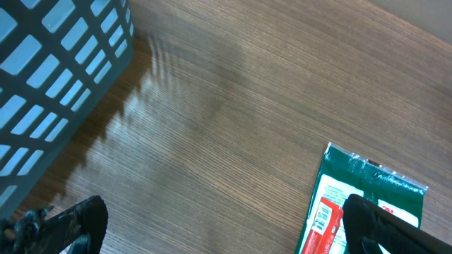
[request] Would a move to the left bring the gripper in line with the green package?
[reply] no
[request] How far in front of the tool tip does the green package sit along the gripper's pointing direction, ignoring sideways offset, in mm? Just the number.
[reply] 167
